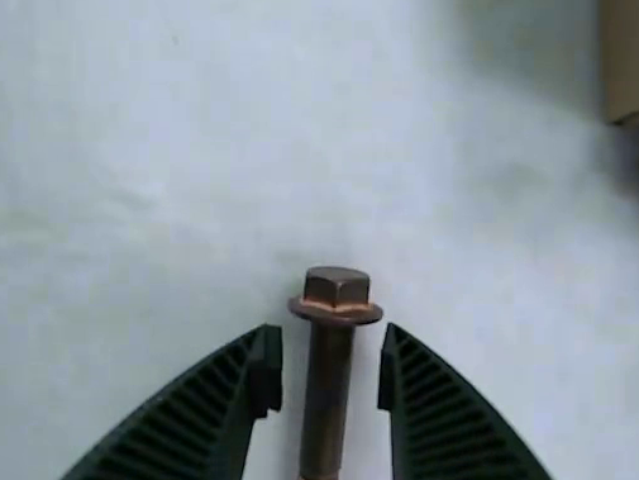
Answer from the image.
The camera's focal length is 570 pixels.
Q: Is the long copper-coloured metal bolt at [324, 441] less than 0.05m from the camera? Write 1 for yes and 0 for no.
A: 0
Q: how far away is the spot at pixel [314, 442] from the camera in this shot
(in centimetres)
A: 13.2cm.
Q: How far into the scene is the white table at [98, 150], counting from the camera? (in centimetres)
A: 14.5cm.
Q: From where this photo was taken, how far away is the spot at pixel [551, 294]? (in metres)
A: 0.139m.
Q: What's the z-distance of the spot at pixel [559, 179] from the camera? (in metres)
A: 0.139m.
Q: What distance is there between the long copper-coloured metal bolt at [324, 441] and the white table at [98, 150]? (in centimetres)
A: 9.1cm.
